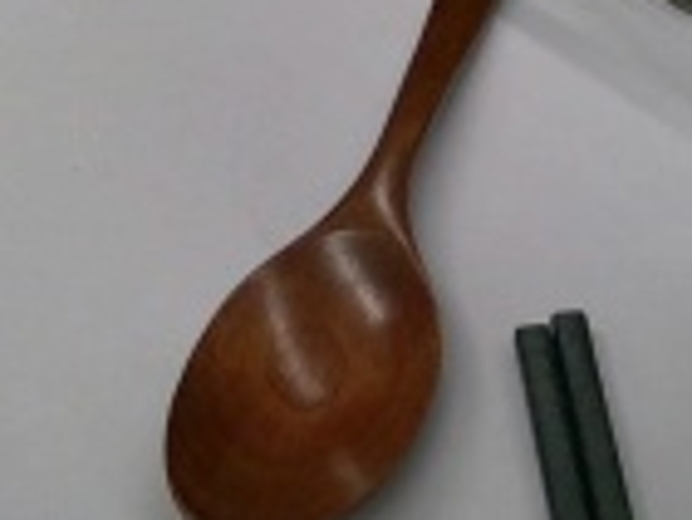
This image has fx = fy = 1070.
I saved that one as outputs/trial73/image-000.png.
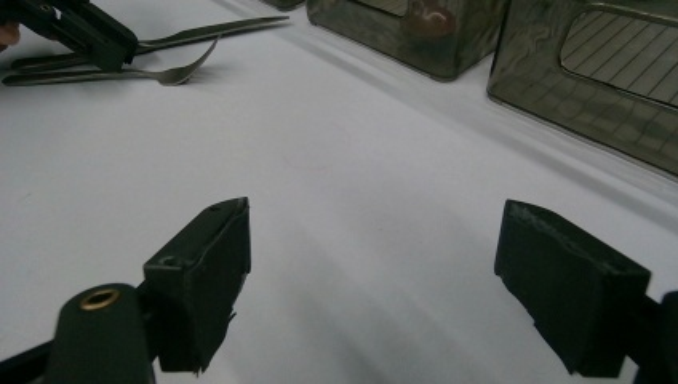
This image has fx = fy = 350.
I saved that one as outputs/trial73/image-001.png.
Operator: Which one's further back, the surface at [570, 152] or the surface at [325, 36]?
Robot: surface at [325, 36]
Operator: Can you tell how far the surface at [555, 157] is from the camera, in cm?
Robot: 17.1
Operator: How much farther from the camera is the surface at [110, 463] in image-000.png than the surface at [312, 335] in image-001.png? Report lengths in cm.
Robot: 5.4
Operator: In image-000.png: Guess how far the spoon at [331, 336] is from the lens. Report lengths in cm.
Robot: 17.8
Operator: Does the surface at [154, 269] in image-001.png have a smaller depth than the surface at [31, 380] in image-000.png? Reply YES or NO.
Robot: YES
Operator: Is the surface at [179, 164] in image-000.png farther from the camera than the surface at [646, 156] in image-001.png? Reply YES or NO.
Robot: YES
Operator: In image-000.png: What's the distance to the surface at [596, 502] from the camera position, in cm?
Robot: 16.6
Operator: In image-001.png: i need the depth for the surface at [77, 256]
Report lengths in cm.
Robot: 16.3
